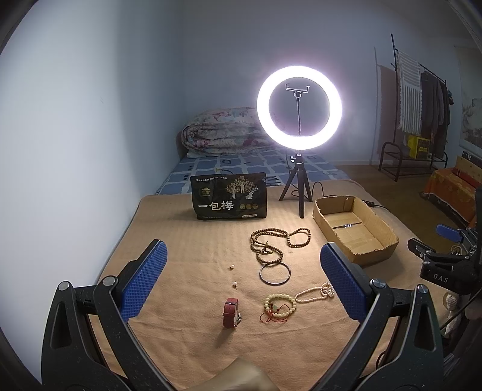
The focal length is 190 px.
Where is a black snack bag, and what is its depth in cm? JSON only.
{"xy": [229, 200], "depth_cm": 57.9}
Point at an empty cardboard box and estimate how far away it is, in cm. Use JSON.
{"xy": [352, 229], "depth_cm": 48.8}
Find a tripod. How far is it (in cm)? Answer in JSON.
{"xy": [299, 108], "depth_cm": 49.1}
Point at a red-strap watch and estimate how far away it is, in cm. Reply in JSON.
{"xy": [231, 313], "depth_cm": 26.1}
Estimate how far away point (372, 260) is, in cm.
34.1
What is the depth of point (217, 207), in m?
0.58
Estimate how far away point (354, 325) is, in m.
0.23
